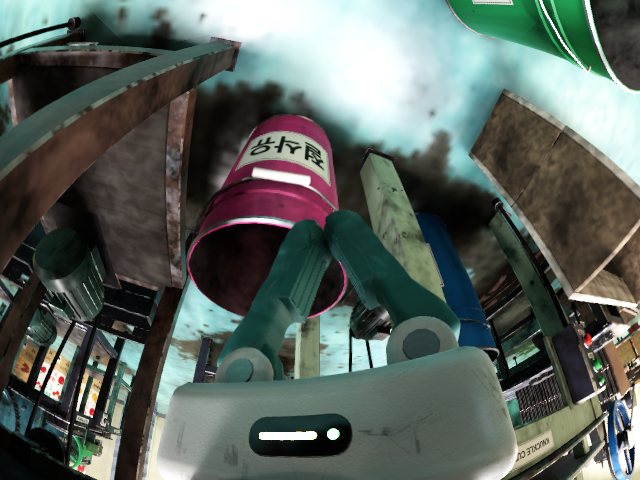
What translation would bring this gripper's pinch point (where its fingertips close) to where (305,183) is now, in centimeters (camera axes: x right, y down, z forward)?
(-2.1, -6.5, 20.2)

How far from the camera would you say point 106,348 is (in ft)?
3.723

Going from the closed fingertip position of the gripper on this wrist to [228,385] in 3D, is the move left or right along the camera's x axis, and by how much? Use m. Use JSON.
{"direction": "left", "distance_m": 0.024}

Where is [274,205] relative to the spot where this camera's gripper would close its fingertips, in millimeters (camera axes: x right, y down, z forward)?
(-54, -35, 177)

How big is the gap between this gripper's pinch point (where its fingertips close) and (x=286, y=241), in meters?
0.021

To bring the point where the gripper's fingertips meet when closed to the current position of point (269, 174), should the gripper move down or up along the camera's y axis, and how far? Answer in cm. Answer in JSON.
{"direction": "up", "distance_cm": 7.5}

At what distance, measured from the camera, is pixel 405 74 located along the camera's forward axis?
18.85 inches

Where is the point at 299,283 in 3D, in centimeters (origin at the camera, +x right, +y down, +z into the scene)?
(-0.7, 1.5, 9.5)

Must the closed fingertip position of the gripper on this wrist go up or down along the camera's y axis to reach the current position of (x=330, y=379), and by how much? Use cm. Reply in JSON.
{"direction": "down", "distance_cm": 2.9}

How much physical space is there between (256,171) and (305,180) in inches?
2.36

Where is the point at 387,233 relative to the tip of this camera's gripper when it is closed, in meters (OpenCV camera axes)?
(0.105, -0.008, 0.310)

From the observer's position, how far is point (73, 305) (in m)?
0.466

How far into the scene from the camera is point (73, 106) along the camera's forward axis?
0.125 m

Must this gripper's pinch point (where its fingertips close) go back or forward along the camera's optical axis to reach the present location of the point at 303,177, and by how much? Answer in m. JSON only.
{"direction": "forward", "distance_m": 0.200}

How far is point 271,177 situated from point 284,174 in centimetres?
1.6

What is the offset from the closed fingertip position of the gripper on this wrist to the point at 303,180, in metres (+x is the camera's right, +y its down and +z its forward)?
(-0.023, -0.068, 0.200)

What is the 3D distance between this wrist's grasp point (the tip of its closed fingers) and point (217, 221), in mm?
208

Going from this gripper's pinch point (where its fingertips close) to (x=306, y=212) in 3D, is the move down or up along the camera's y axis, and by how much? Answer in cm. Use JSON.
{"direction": "up", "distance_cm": 2.9}

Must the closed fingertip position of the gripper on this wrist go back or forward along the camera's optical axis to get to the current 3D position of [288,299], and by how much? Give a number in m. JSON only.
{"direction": "back", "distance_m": 0.034}
